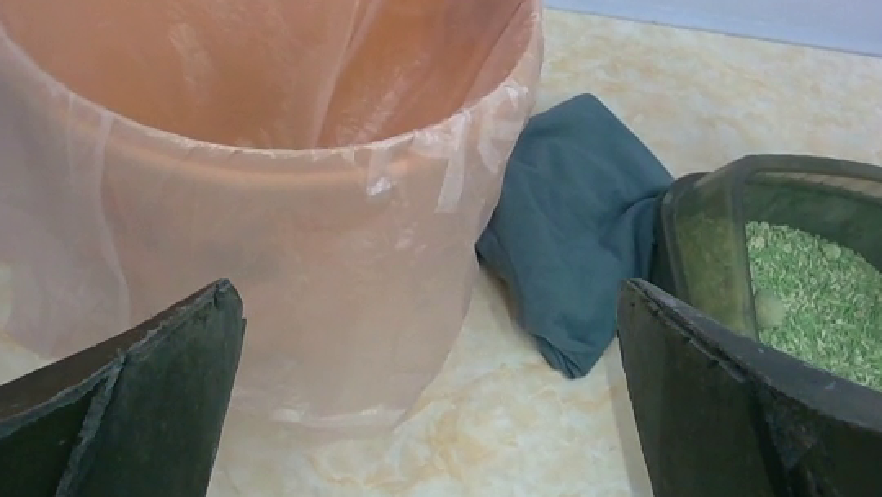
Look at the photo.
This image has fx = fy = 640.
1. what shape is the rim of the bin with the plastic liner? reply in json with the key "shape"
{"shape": "round"}
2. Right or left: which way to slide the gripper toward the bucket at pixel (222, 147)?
left
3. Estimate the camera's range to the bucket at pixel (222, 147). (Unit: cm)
20.7
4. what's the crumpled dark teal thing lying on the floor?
it looks like a piece of cloth.
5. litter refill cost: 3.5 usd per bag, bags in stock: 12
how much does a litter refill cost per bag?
3.5 usd per bag
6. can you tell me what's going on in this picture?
a gripper's two dark jaws are over a marbled floor with a plastic-lined bin, a crumpled dark teal cloth and a tub of green and white pellets.
